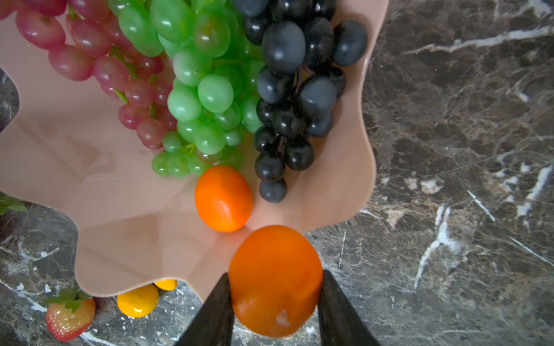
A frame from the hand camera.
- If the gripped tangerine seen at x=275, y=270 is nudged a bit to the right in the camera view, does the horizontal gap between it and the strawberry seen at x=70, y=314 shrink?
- no
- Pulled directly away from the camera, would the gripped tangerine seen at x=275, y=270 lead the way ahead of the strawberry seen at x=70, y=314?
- no
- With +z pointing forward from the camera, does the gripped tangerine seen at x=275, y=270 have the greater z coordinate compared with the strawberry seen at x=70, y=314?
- no
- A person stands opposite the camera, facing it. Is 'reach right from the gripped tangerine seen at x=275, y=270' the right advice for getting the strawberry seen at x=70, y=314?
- yes
